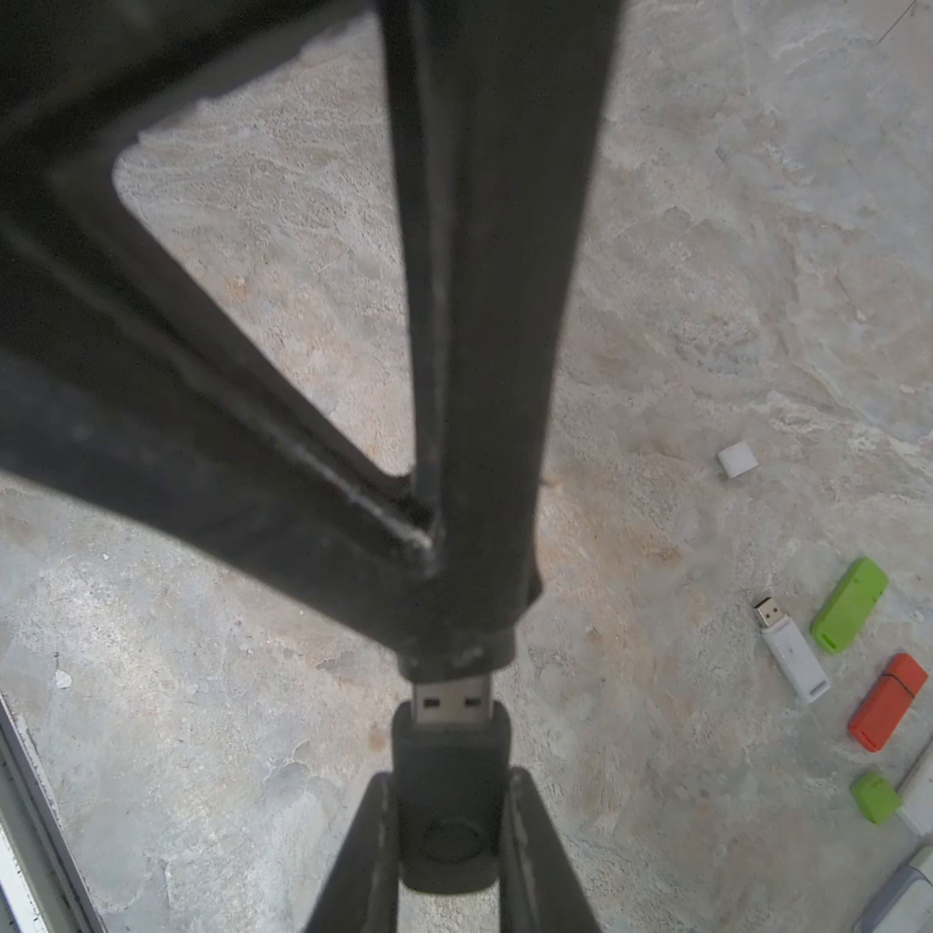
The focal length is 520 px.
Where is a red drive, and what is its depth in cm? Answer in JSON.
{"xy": [901, 682], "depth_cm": 29.4}
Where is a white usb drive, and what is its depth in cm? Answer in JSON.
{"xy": [782, 633], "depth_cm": 29.1}
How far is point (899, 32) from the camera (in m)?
0.40
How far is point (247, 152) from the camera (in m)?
0.32
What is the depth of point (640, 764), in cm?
27.3
